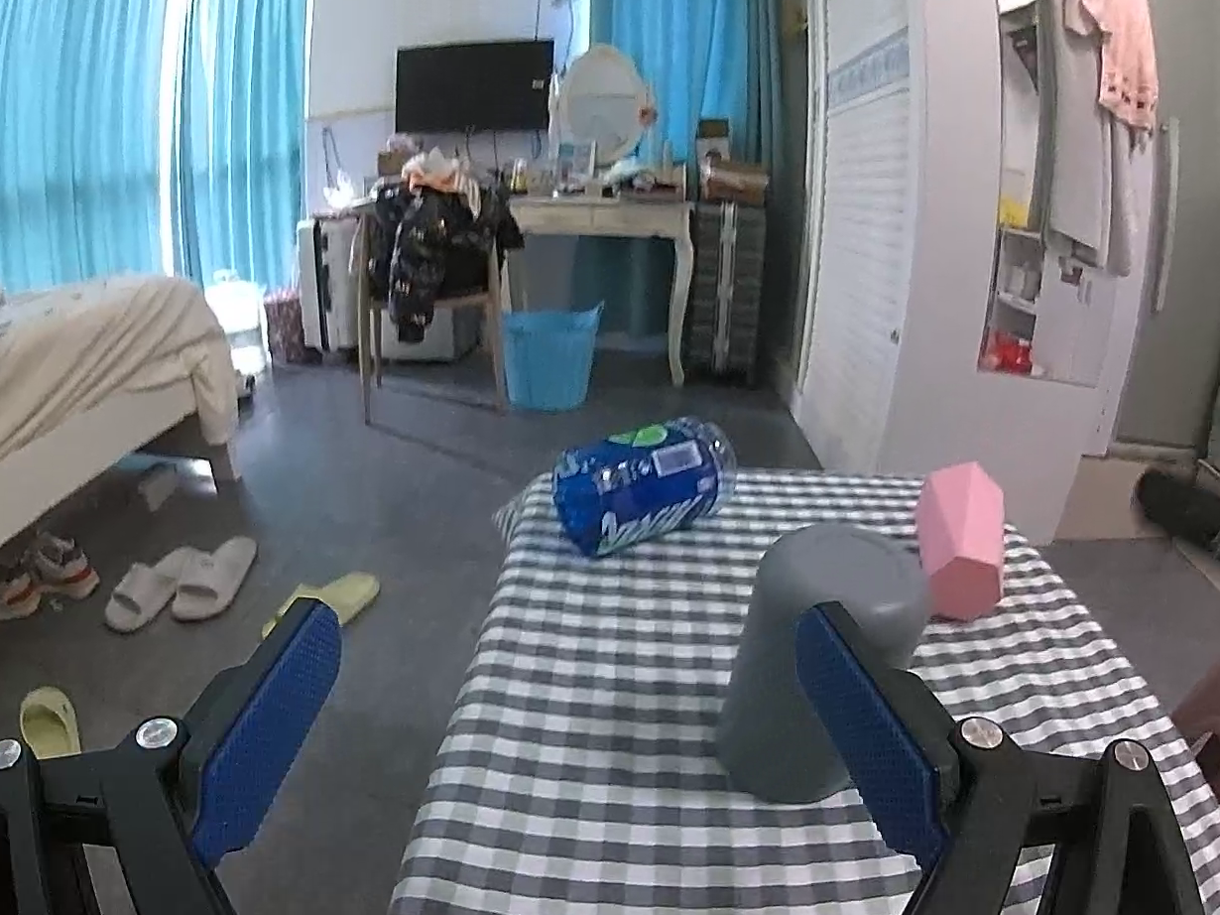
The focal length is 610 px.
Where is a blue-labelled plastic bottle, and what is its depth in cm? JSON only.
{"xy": [645, 484], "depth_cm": 36.6}
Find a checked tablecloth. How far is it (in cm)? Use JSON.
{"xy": [640, 802], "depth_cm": 21.4}
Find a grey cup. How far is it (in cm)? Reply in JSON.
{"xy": [778, 679], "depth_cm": 19.5}
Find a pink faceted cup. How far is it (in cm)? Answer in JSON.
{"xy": [962, 544], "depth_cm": 29.6}
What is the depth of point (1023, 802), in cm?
4.9
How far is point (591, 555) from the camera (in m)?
0.381
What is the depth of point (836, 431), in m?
1.574
